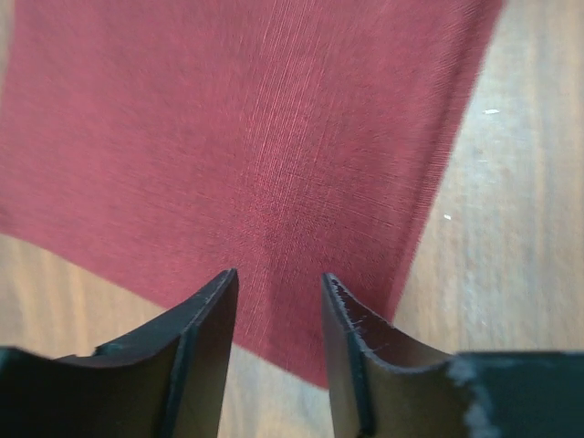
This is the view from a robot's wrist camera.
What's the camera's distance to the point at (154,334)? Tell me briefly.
Around 8.2 cm.
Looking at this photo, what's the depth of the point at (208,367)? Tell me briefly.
About 9.3 cm.
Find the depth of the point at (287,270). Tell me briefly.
Somewhere near 17.9 cm.
